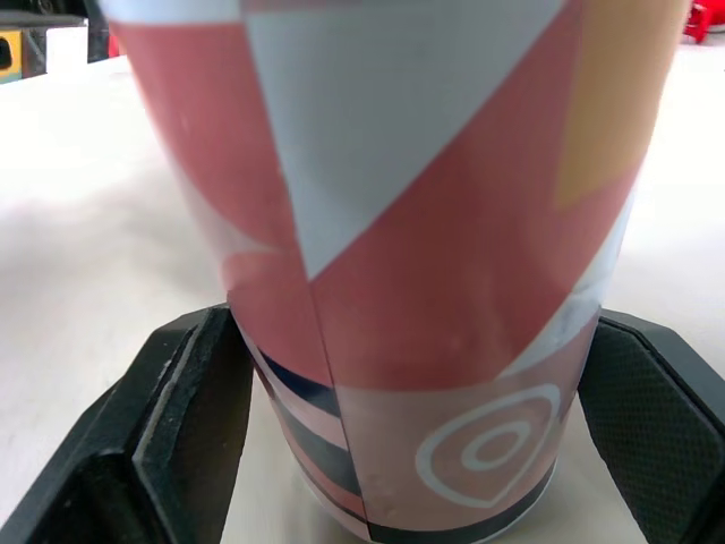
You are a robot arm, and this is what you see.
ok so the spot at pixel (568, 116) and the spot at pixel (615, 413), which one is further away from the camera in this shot The spot at pixel (615, 413).
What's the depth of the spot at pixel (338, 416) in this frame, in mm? 63 mm.
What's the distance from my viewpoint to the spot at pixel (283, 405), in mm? 71 mm.
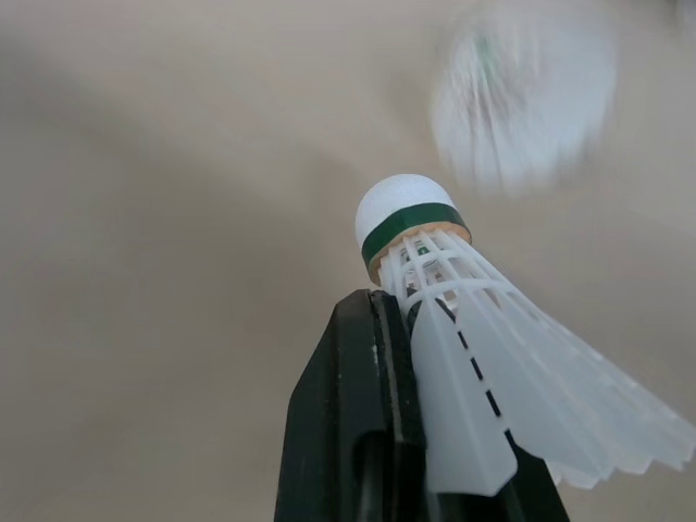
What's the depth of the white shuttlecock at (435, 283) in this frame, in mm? 83 mm.
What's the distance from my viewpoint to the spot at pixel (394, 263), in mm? 93 mm.
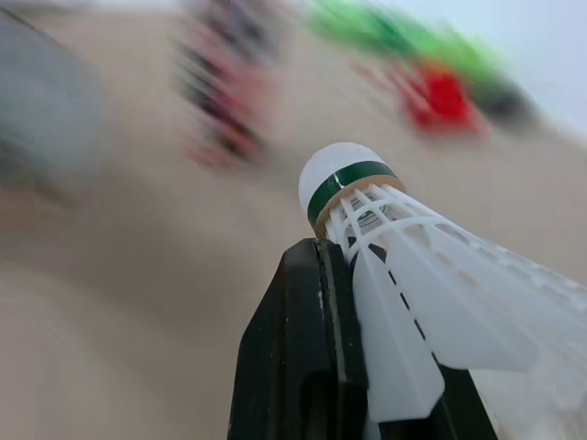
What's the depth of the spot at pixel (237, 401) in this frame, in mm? 59 mm.
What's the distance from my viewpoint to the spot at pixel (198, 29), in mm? 273 mm.
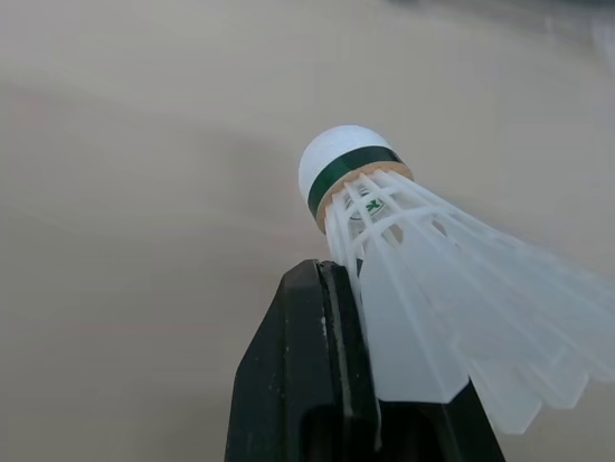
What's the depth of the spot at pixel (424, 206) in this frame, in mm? 90 mm.
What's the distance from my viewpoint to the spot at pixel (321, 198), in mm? 102 mm.
